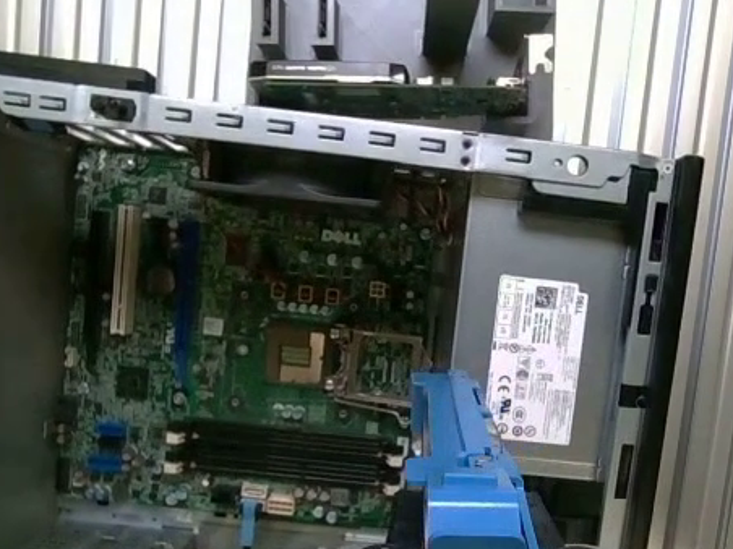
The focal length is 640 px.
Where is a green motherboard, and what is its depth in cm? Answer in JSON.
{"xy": [248, 339], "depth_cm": 43.9}
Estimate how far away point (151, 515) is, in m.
0.457
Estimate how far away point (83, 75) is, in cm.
30.0
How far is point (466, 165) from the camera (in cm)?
27.9
